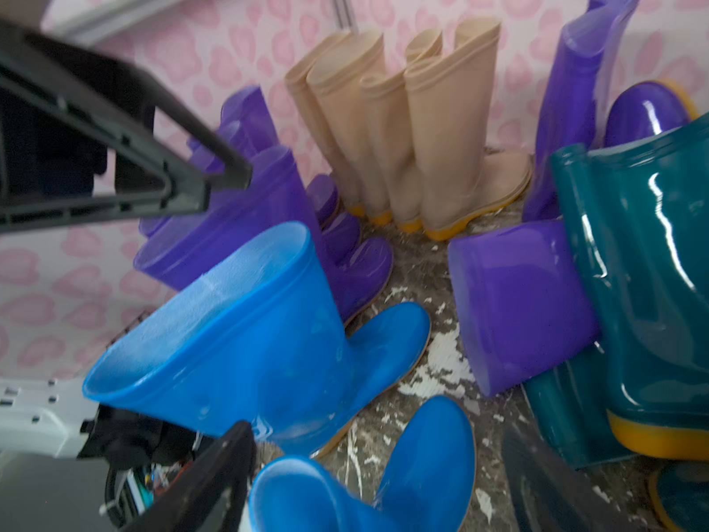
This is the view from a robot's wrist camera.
Is the camera closer to the spot at column 179, row 486 than to the spot at column 675, row 426? (Y/N)
Y
What is the depth value of the spot at column 339, row 162?
21.3 in
Estimate the camera's range to the spot at column 576, row 138.
12.0 in
Is the spot at column 450, row 181 at less than 8.6 in from the camera? (Y/N)
N
Which one is more distant from the lens: the spot at column 464, row 86 or the spot at column 55, row 496?
the spot at column 55, row 496
